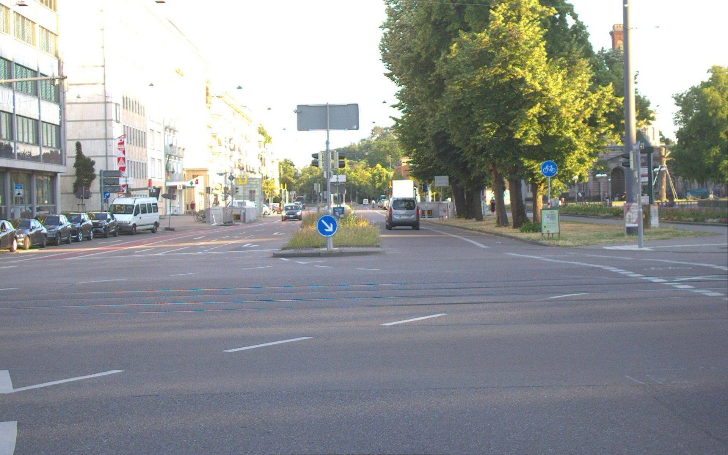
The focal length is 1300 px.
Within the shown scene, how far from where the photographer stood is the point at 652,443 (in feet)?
27.4

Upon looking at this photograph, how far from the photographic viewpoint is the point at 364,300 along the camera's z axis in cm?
1927

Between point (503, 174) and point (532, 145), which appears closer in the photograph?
point (532, 145)

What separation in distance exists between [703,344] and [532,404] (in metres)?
4.32

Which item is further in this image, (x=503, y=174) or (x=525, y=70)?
(x=503, y=174)

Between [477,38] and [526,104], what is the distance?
417 centimetres

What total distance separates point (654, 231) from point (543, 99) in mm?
7732

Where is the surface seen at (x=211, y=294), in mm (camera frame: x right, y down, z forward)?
(-2488, 1169, 21482)

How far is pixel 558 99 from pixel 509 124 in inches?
126

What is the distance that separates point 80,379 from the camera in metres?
11.5

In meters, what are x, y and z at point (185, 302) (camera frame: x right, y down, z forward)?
(-2.70, 1.20, 19.89)

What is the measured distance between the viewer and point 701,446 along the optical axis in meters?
8.31

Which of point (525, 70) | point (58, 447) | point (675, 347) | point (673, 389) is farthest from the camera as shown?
point (525, 70)

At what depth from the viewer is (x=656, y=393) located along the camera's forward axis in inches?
413

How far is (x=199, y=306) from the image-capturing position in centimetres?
1891

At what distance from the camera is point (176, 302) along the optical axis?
19.9 meters

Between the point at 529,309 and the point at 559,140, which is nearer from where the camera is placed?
the point at 529,309

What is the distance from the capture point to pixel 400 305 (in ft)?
60.4

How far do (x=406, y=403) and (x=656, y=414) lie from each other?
6.16 feet

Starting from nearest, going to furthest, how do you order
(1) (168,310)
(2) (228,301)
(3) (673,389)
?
(3) (673,389)
(1) (168,310)
(2) (228,301)

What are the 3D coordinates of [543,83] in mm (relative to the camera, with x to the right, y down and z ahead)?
(7291, -5545, 51924)

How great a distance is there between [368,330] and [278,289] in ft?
23.0

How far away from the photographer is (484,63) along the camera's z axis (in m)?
55.9
